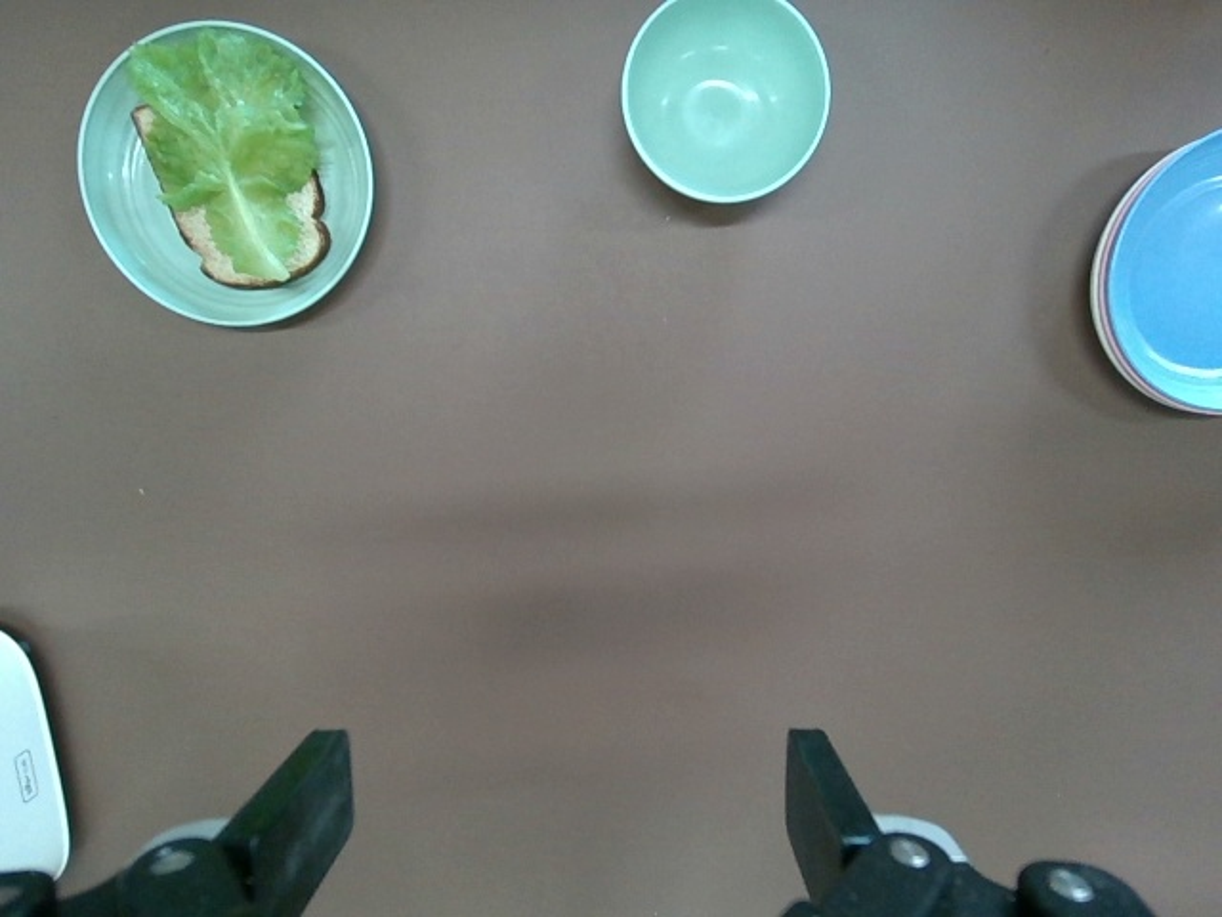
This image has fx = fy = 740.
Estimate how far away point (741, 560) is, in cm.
57.7
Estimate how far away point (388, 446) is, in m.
0.560
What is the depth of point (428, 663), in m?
0.588
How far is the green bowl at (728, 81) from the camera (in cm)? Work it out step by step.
Real size: about 13.6 cm
Opposite edges: (621, 101), (829, 101)
Size in pixels = 829 - 621 = 208 px
Depth = focal length * real size / size in pixels = 740 * 13.6 / 208 = 48.4 cm
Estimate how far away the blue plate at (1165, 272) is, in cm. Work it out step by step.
Real size: about 15.8 cm
Opposite edges: (1164, 169), (1164, 394)
Size in pixels = 394 - 169 = 225 px
Depth = focal length * real size / size in pixels = 740 * 15.8 / 225 = 52.0 cm
